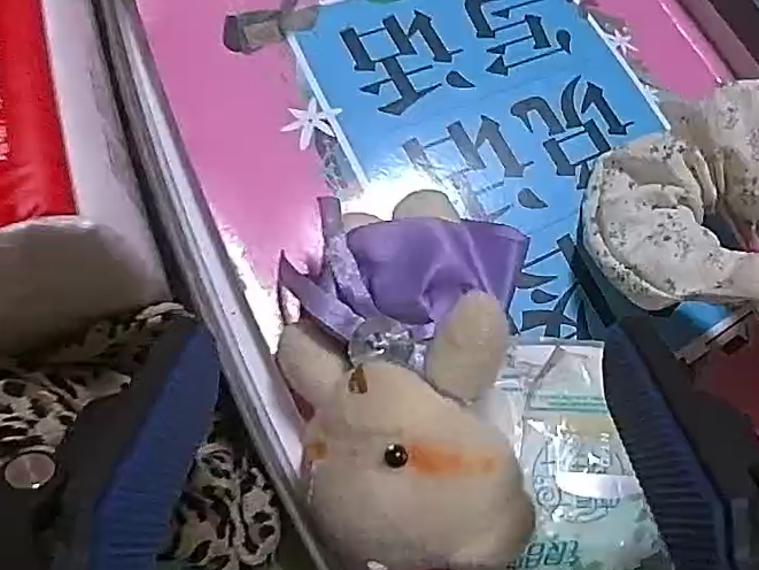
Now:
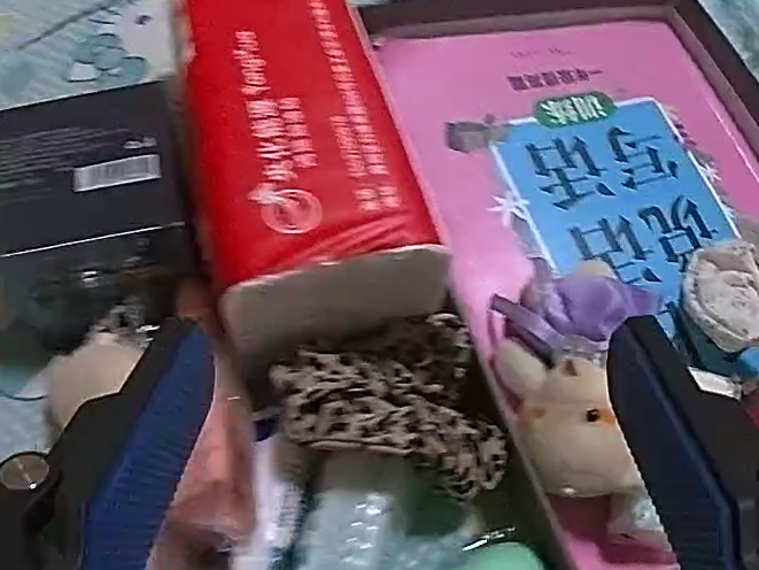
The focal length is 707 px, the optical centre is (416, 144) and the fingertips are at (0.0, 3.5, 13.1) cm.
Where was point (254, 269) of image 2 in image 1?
out of view
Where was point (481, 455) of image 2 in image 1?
[237, 515]
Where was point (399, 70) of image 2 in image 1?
out of view
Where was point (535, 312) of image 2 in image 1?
[322, 283]
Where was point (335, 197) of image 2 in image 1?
out of view
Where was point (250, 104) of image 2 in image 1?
out of view
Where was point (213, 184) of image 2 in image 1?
out of view
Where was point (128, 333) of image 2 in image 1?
out of view
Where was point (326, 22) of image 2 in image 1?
out of view
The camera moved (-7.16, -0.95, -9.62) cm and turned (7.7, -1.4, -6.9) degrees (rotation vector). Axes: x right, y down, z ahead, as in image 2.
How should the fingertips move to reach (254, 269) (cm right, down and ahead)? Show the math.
Same point in image 1: out of view, so can't triangulate
Depth ≈ 19.7 cm
Right of the camera = (x - centre x) × depth / focal length = (254 - 416) × 19.7 / 707 = -4.5 cm
Down from the camera = (y - centre y) × depth / focal length = (269 - 144) × 19.7 / 707 = 3.5 cm
Offset = (right, down, depth) - fingertips = (-4.5, 3.5, 19.7) - (0.0, 3.5, 13.1) = (-4.5, 0.0, 6.6) cm
Would the fingertips close on that exact spot? no
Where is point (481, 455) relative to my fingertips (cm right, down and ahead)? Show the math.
Same point in image 1: (237, 515)
Lens distortion: too large to triangulate
Depth ≈ 22.5 cm
Right of the camera ≈ 2.2 cm
Down from the camera ≈ 10.7 cm
Offset = (right, down, depth) - fingertips = (2.2, 10.7, 22.5) - (0.0, 3.5, 13.1) = (2.2, 7.2, 9.4) cm
Would the fingertips close on that exact spot? no
